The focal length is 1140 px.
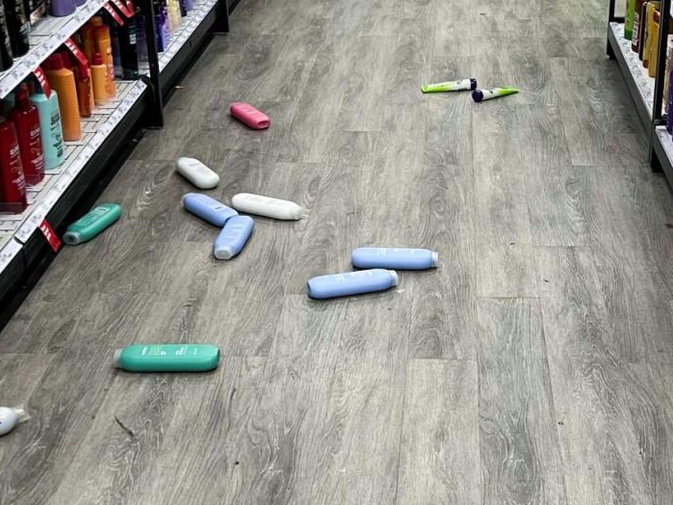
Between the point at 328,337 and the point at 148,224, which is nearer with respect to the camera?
the point at 328,337

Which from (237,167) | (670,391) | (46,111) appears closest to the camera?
(670,391)

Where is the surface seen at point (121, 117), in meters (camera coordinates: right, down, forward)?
(-0.80, -0.51, 4.29)

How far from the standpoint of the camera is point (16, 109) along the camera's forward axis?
354 centimetres

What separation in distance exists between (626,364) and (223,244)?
135 centimetres

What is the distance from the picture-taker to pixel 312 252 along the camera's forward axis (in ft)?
12.2

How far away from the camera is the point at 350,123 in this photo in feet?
15.8

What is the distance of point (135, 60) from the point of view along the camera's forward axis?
4.64 m

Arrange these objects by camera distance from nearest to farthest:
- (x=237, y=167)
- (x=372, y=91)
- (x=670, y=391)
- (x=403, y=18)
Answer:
(x=670, y=391), (x=237, y=167), (x=372, y=91), (x=403, y=18)

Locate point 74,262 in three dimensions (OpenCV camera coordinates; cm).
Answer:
(-83, 3, 370)

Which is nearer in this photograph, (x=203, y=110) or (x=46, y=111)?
(x=46, y=111)

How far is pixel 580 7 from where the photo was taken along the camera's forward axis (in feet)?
21.3

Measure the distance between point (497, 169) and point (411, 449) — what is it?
6.02 feet

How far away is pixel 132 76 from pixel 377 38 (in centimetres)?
176

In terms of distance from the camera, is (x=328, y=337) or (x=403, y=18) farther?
(x=403, y=18)

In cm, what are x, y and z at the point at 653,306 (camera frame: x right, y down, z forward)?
(93, 16, 331)

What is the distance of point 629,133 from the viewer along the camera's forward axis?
4620mm

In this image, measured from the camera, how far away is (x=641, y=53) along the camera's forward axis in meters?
4.85

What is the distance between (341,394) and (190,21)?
3.00 m

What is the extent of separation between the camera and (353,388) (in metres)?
2.98

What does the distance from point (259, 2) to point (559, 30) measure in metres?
1.83

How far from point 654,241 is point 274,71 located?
241 cm

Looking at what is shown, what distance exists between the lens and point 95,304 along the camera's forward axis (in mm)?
3440
